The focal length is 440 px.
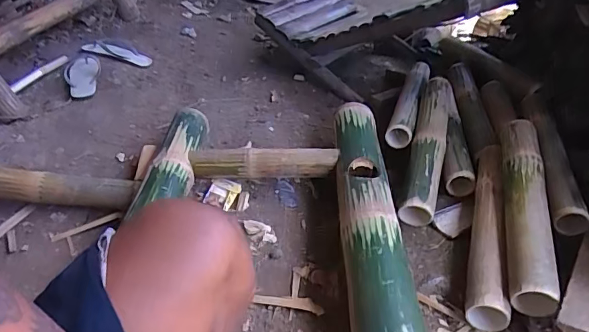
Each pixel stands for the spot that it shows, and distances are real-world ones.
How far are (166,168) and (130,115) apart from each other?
0.50 m

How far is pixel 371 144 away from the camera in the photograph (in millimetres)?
1043

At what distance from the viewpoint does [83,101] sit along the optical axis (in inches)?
53.12

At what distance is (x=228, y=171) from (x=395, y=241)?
441mm

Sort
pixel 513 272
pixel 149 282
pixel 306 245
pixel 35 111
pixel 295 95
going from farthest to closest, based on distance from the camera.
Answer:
pixel 295 95 > pixel 35 111 > pixel 306 245 > pixel 513 272 > pixel 149 282

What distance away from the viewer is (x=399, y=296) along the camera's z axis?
2.158 feet

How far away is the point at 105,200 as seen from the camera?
0.97m

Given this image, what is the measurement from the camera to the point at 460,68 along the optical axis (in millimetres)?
1550

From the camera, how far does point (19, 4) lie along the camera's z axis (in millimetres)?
1916

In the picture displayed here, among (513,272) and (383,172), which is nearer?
(513,272)

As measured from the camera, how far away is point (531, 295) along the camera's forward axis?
2.297 feet

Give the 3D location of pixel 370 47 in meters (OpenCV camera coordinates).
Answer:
(0.333, -0.522, 1.938)

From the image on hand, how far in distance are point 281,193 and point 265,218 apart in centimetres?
8.4

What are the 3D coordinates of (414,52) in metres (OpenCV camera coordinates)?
(0.524, -0.495, 1.924)

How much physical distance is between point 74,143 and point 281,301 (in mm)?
763

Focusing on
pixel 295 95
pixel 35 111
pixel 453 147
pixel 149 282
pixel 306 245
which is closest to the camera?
pixel 149 282

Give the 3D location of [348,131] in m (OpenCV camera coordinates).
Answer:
(0.132, -0.085, 1.067)

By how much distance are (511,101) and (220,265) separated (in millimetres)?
1255

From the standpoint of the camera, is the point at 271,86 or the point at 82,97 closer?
the point at 82,97

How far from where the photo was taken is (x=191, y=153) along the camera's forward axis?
3.336 feet

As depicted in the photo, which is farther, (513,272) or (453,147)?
(453,147)

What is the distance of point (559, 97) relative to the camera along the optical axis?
125.3 centimetres

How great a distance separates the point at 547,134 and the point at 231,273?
988mm
